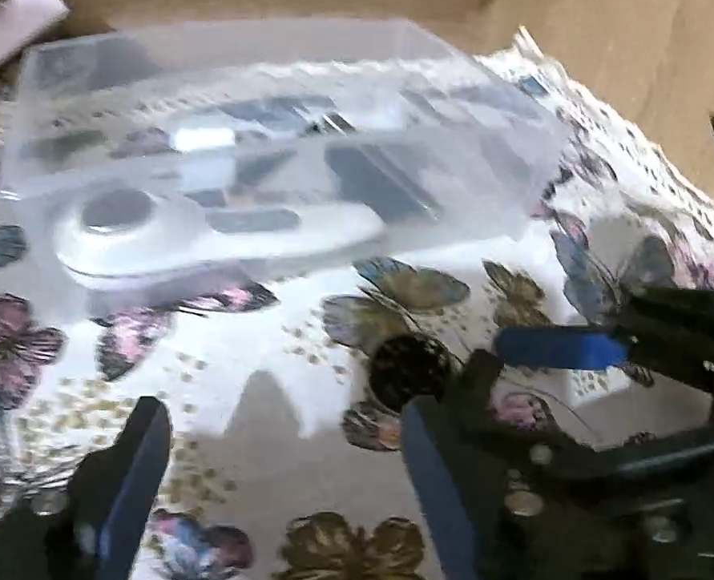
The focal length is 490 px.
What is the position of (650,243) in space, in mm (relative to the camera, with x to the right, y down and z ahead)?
(188, -28, 274)

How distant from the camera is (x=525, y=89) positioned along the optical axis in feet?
1.456

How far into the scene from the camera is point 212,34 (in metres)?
0.263

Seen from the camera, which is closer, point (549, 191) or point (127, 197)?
point (127, 197)

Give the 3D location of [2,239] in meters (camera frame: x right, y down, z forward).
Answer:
(-0.173, -0.025, 0.196)

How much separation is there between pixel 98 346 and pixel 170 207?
64 mm

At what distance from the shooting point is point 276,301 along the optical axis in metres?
0.210

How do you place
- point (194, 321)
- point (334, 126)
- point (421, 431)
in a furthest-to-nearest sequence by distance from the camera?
point (334, 126), point (194, 321), point (421, 431)

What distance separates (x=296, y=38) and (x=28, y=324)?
245 mm

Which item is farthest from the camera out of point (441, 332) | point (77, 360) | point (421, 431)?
point (441, 332)

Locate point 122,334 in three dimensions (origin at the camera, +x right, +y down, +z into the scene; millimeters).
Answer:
(-93, 18, 181)

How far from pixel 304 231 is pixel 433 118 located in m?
0.163

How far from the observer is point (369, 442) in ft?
0.571

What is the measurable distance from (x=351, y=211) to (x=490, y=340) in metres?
0.087

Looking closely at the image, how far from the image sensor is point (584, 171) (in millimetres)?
366

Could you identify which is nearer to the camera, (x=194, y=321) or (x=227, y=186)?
(x=227, y=186)

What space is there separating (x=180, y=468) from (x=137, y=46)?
0.239 metres

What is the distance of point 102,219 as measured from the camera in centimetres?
15.3

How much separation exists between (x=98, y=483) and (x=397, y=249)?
18.9 centimetres

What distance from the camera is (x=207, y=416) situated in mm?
167

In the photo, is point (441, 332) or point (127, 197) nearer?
point (127, 197)

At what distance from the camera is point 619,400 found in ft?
0.685

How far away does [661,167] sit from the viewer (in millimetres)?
366
